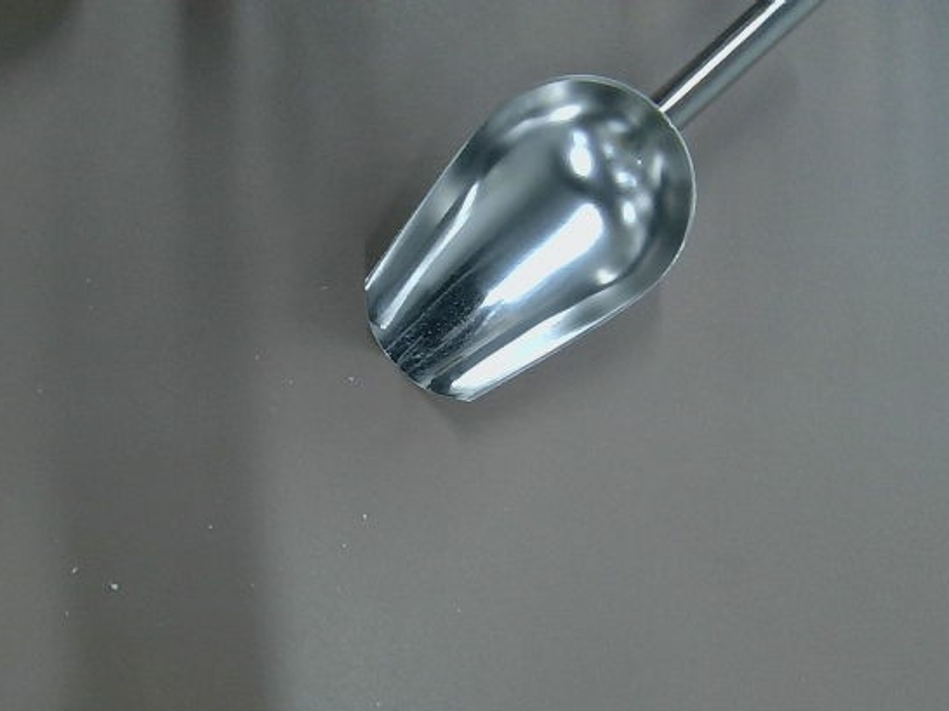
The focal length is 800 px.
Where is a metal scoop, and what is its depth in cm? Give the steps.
Pixel: (557, 218)
Edges: (514, 98), (680, 249)
Span in the image = √((680 − 514)² + (249 − 98)²) = 224 px
Physical span ≈ 9.2 cm
Depth = focal length × physical span ÷ span in the image = 800 × 9.2 ÷ 224 = 32.9 cm
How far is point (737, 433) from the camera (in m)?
0.372
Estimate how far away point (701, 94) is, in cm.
32.4
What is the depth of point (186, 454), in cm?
36.6
